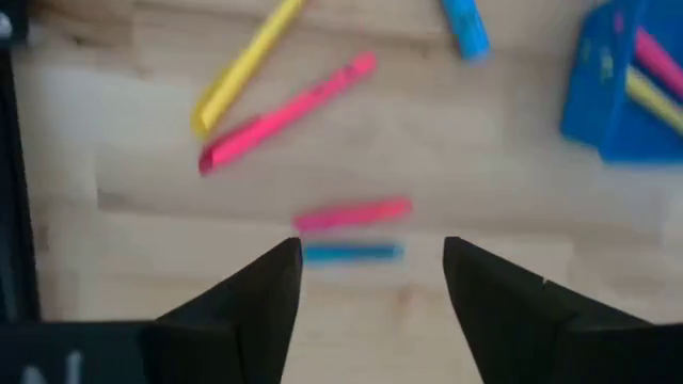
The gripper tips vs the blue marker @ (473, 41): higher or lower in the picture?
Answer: Lower
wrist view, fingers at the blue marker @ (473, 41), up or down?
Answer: Up
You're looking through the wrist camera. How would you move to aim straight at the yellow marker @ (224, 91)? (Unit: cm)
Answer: 9 cm to the left, 4 cm up
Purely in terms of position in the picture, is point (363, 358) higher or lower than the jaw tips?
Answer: Lower
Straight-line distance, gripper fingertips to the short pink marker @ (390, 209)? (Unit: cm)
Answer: Around 15 cm
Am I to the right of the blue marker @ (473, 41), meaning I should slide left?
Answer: No
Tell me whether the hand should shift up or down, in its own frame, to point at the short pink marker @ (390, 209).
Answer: Down
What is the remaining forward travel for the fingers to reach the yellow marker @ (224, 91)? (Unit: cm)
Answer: Around 13 cm
